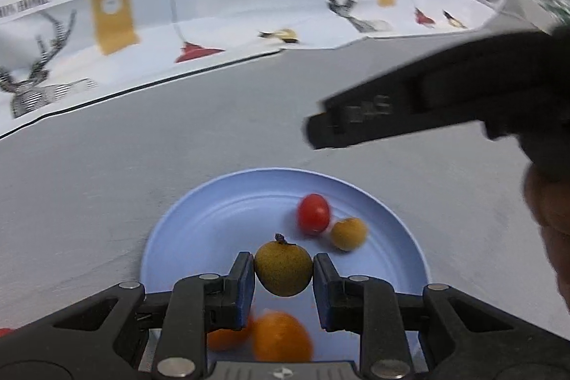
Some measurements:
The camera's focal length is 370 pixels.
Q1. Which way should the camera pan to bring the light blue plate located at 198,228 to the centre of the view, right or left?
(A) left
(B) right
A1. A

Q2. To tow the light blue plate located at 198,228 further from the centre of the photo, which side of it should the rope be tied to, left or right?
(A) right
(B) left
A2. B

